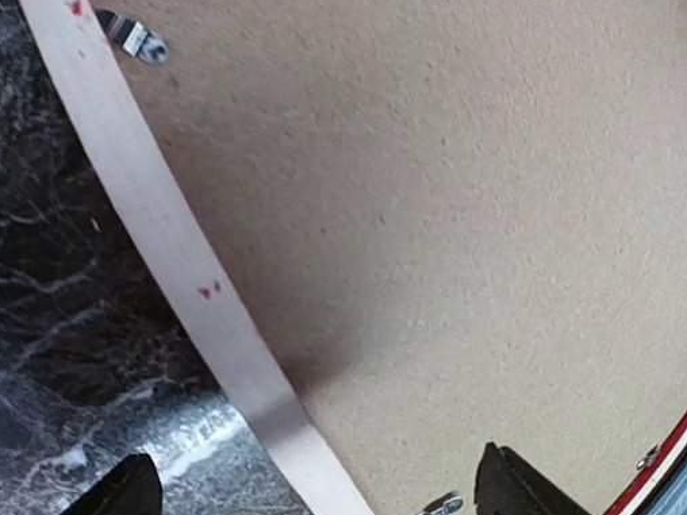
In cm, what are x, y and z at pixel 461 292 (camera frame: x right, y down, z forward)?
(3.8, 1.1, 14.6)

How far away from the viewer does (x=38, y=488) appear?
0.362 ft

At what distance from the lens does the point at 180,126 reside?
108 mm

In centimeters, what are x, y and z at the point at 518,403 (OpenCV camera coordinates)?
(6.8, 5.6, 16.5)

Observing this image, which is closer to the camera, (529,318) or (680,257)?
(529,318)

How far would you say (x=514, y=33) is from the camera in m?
0.142

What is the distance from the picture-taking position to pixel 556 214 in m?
0.159

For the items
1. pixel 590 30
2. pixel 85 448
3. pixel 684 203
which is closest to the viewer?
pixel 85 448

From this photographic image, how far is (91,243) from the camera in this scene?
4.37 inches

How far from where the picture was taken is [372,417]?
0.461ft

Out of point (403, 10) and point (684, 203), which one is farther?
point (684, 203)

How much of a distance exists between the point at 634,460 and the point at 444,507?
0.473 ft

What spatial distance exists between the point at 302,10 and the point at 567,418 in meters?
0.188

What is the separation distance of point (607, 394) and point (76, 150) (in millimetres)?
234

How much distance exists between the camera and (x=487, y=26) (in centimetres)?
13.8

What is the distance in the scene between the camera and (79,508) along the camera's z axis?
6.4 centimetres

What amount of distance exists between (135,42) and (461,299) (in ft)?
0.400

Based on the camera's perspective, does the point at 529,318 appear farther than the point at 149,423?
Yes

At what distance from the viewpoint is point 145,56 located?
10.1cm

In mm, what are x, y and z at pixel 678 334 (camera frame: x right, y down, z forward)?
(190, 46, 215)

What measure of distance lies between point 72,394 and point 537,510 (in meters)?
0.120

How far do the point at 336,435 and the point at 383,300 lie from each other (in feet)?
0.146

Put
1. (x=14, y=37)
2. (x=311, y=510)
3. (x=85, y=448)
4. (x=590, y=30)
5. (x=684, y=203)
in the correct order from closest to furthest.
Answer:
(x=14, y=37) → (x=85, y=448) → (x=311, y=510) → (x=590, y=30) → (x=684, y=203)
